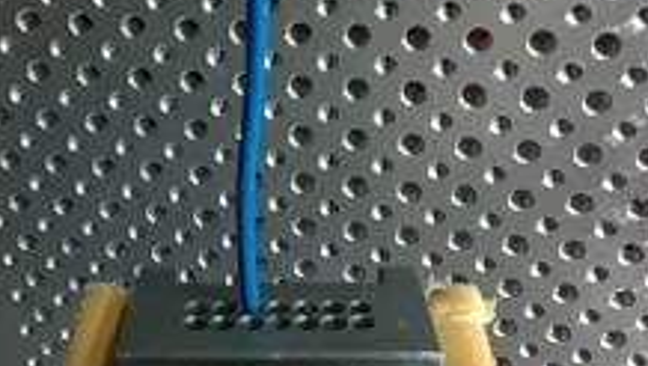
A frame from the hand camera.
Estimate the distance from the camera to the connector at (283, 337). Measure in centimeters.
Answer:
11.1
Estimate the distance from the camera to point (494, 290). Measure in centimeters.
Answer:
35.1
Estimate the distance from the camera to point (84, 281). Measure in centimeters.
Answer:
38.6
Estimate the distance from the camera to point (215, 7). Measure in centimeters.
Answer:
30.9
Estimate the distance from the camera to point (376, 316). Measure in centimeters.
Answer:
11.5
